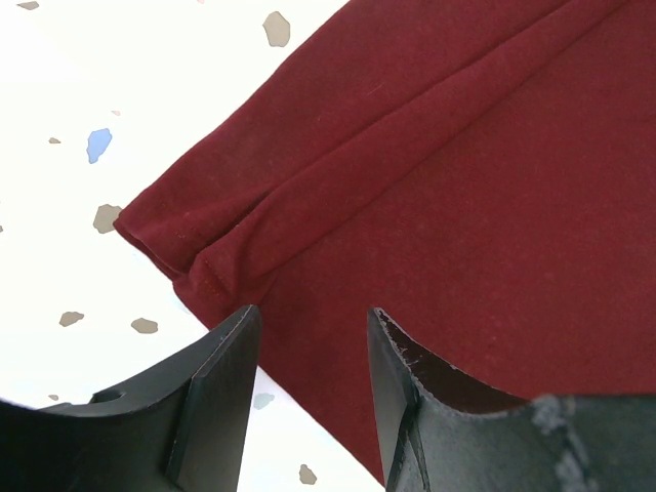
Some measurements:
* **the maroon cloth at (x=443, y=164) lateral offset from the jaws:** right 7 centimetres
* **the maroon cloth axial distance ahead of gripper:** 9 centimetres
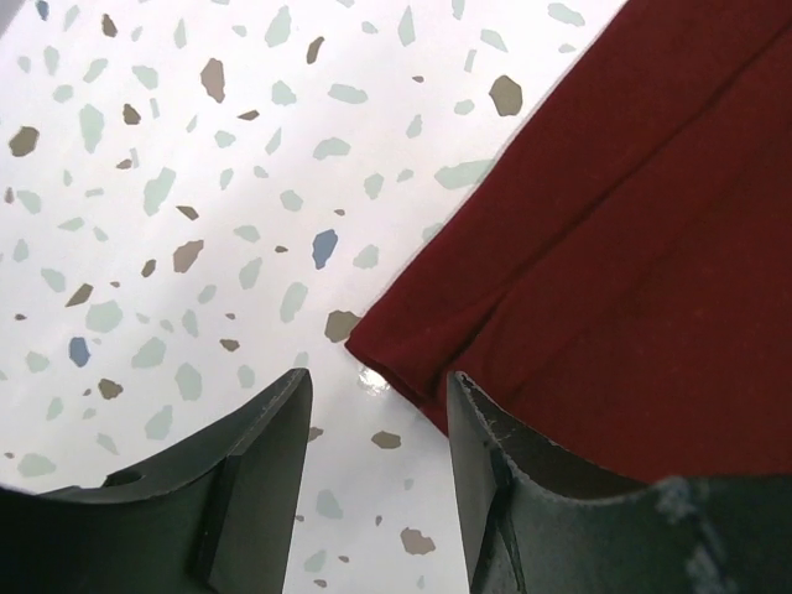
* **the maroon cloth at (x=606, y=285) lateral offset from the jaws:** right 10 centimetres
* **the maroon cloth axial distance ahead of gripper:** 6 centimetres
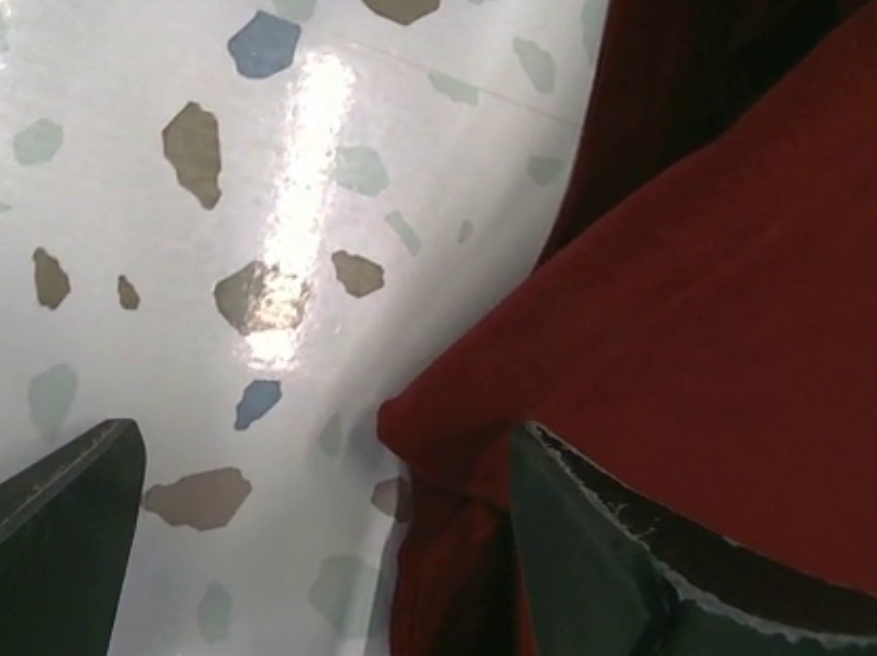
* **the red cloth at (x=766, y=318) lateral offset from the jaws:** right 10 centimetres
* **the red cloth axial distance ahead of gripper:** 4 centimetres
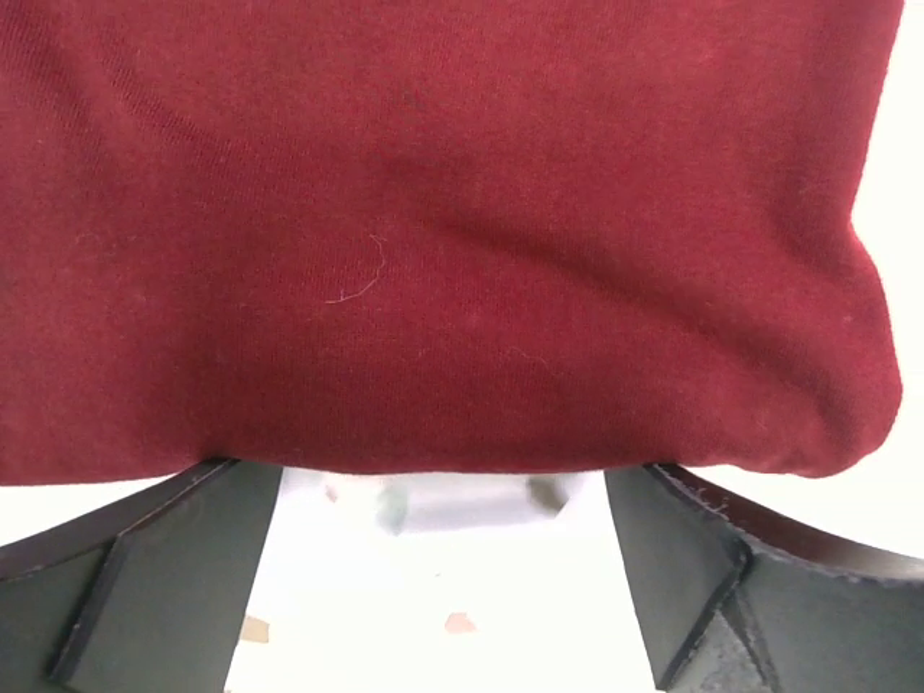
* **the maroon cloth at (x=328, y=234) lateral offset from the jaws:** left 2 centimetres
